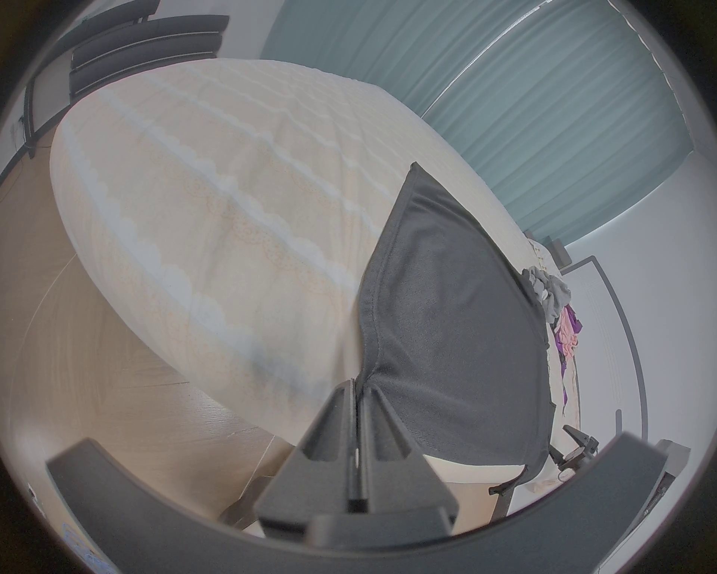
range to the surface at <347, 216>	0.177 m
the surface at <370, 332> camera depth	0.132 m
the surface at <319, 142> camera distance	0.207 m
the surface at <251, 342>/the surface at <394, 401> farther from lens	the surface at <394, 401>
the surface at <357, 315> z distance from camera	0.141 m
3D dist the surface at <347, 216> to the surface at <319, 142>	0.125 m
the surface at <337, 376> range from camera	0.117 m
